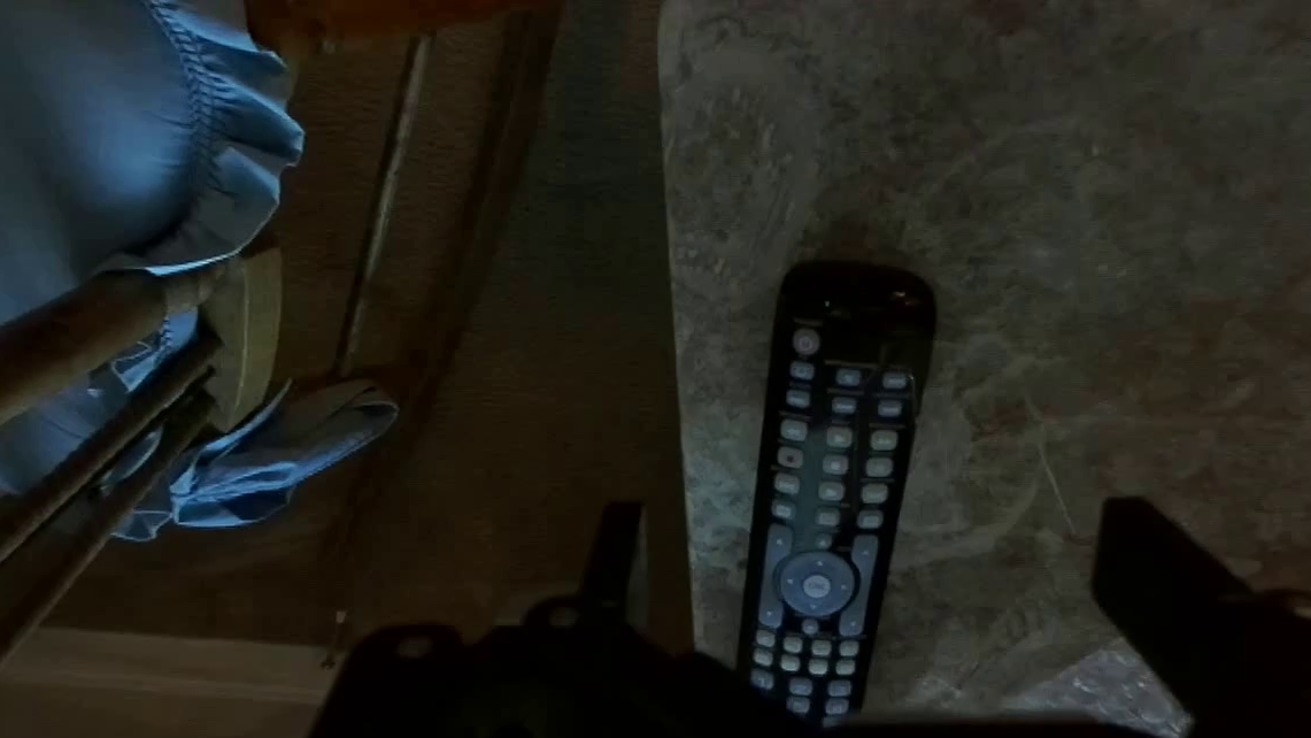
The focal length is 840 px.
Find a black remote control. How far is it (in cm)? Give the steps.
Location: (857, 308)
Edge pixels: (758, 479), (900, 501)
Apparent size = √((900 − 758)² + (501 − 479)²) = 144 px
Physical size ≈ 4.6 cm
Distance from the camera = focal length × physical size / apparent size = 840 × 4.6 / 144 = 26.8 cm
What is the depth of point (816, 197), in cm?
26.2
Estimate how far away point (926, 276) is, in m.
0.27
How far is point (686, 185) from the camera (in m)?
0.27
